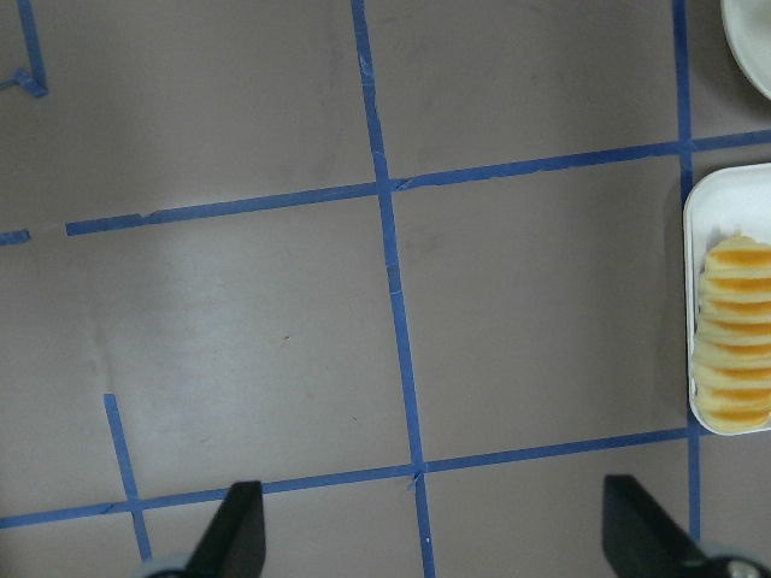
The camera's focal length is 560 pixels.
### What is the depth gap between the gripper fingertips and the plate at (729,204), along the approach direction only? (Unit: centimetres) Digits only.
29.3

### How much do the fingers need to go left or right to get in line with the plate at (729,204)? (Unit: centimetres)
25.4 to the right

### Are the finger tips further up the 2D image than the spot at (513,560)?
yes

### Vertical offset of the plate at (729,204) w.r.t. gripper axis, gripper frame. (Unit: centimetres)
9.7 up

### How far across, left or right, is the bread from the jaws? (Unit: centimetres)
24.4 to the right

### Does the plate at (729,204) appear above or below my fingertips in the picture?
above

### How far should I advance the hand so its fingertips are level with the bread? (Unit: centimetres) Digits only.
26.1

